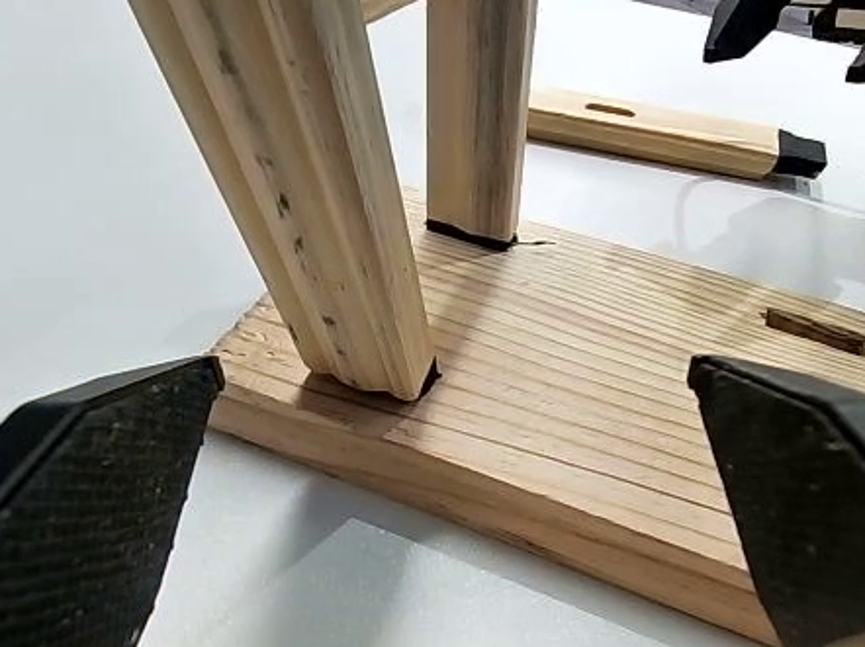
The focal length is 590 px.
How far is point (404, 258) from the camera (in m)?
0.143
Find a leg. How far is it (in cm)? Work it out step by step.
Pixel: (482, 20)
Edges: (429, 33), (531, 34)
Span in the image = √((531 − 429)² + (34 − 33)²) = 102 px
True span ≈ 3.4 cm
Distance = focal length × true span ÷ span in the image = 590 × 3.4 ÷ 102 = 19.7 cm
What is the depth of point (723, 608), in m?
0.153
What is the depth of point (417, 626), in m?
0.152
